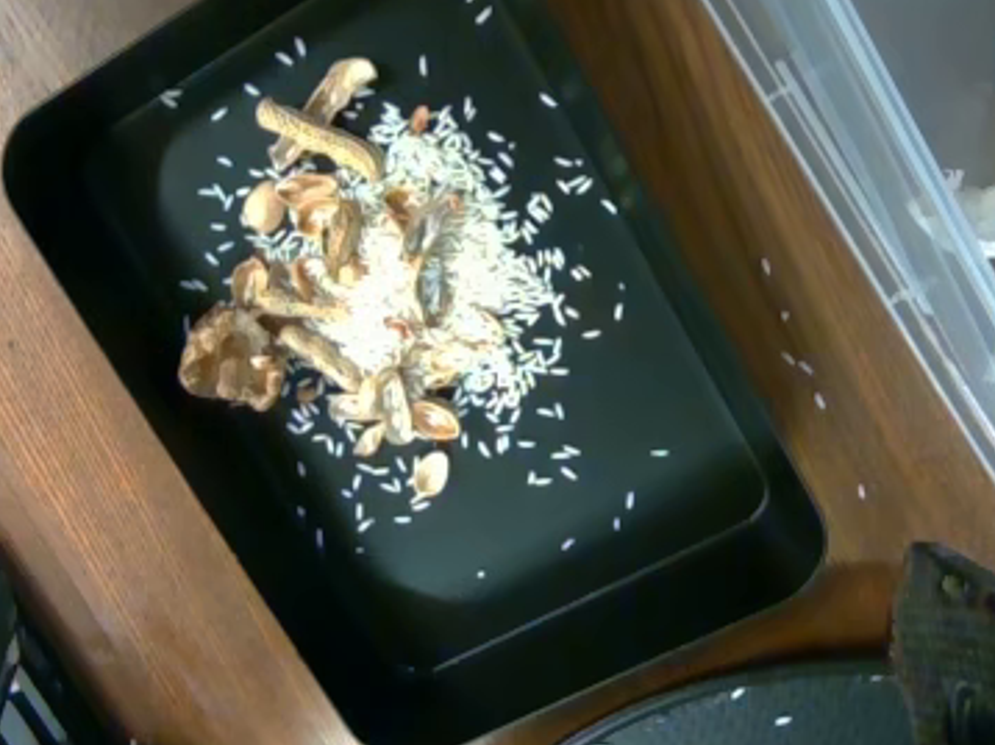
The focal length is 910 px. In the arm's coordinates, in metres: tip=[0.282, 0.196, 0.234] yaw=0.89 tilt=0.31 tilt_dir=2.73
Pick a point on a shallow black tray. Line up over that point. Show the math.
Shallow black tray: at (462, 618)
Going straight down, the gripper lands at: (514, 265)
Gap right in the picture ≈ -0.017 m
Gap up in the picture ≈ -0.145 m
Picture right, in the arm's axes = (cos(yaw), sin(yaw)) = (cos(0.89), sin(0.89)) = (0.629, 0.777)
Picture up, in the arm's axes = (-sin(yaw), cos(yaw)) = (-0.777, 0.629)
Move = gap right · picture right + gap up · picture up = -0.017 · (0.629, 0.777) + (-0.145) · (-0.777, 0.629) = (0.102, -0.104) m
Target = tip + move = (0.282, 0.196) + (0.102, -0.104) = (0.384, 0.092) m
Distance to move = √(0.102² + (-0.104)²) = 0.146 m
Lined up already (within 0.02 m)? 0.146 ≥ 0.02, so no
